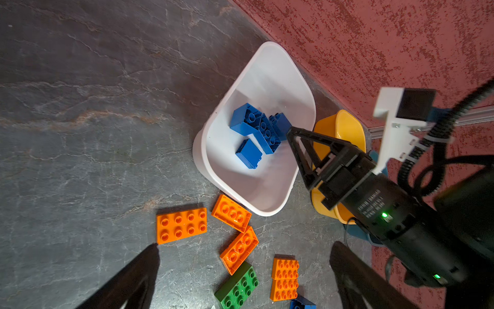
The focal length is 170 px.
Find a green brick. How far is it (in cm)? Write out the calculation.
Location: (237, 289)
Edge pixels: (228, 279), (248, 296)
Apparent size = √((248 − 228)² + (296 − 279)²) = 26 px
True size ≈ 3.8 cm
Distance = focal length × true size / apparent size = 170 × 3.8 / 26 = 24.8 cm
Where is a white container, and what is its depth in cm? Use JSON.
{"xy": [270, 85], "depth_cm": 35.2}
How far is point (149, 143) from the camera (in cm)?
22.1
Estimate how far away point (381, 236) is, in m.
0.182
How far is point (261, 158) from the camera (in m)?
0.330
